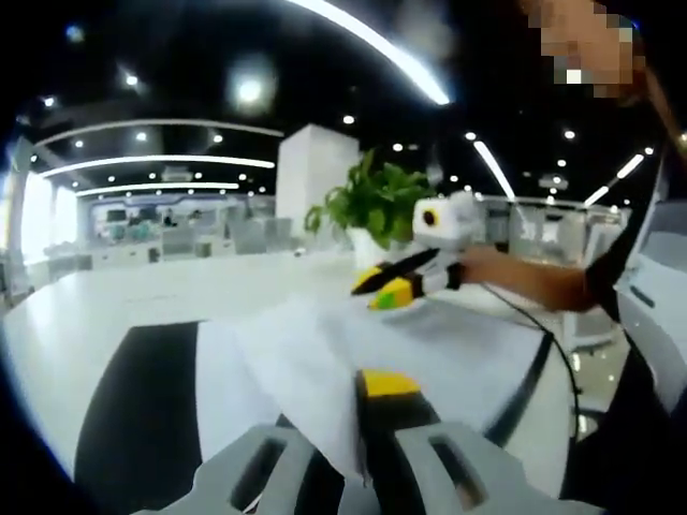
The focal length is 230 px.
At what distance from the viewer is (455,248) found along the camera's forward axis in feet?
0.900

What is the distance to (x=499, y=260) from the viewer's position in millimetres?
300

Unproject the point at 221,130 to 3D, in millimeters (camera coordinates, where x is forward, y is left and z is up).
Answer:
(3030, 2303, 2318)

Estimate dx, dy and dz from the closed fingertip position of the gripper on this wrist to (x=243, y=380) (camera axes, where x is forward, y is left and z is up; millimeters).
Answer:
(39, 93, -53)

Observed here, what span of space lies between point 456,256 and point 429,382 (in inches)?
6.42

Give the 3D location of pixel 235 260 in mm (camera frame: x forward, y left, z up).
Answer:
(852, 481, 8)

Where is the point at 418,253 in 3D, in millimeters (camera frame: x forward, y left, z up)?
(308, -91, 12)

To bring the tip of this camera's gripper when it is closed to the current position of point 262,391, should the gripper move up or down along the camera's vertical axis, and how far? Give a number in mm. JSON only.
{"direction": "down", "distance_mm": 54}

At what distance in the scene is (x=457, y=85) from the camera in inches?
79.06

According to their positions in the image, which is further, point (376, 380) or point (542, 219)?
point (542, 219)

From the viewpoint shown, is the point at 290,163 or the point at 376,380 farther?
the point at 290,163

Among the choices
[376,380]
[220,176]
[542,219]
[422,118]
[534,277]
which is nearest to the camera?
[376,380]

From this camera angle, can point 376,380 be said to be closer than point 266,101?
Yes

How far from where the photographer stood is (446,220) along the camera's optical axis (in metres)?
0.268

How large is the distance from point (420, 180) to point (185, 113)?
3.800 meters

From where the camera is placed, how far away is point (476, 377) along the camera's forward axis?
171 mm

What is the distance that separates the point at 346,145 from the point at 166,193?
4.228 metres

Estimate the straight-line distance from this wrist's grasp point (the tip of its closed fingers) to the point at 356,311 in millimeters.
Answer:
230

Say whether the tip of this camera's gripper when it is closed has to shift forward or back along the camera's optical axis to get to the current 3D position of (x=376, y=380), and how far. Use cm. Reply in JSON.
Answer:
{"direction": "back", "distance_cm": 2.8}

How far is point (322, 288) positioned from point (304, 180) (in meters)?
2.946

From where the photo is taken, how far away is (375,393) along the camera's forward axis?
85 millimetres

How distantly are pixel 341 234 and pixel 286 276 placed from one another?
257 millimetres

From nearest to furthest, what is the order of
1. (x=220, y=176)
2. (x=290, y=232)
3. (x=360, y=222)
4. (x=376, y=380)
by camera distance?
(x=376, y=380), (x=360, y=222), (x=290, y=232), (x=220, y=176)

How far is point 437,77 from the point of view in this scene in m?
1.961

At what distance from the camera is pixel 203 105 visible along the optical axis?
2235 mm

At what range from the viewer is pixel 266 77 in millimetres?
2063

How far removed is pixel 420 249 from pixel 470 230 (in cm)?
7.8
